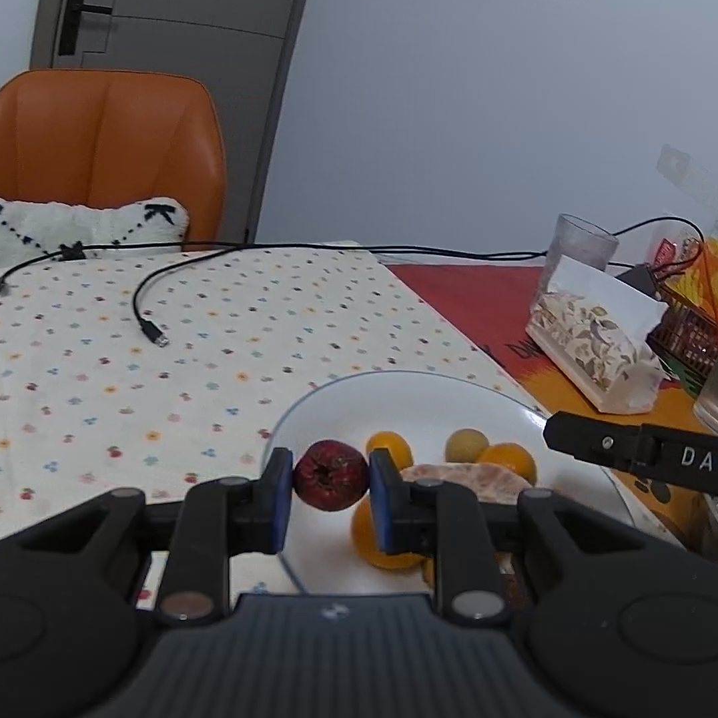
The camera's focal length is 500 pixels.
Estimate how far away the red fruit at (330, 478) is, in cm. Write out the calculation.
Real size ≈ 2.0 cm
Endpoints: (316, 508), (347, 445)
Size in pixels = sqrt((347 - 316)^2 + (508 - 445)^2) = 70 px
Depth = focal length * real size / size in pixels = 500 * 2.0 / 70 = 14.3 cm
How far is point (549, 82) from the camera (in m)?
0.817
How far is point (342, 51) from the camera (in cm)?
132.3
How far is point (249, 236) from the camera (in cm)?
189.7
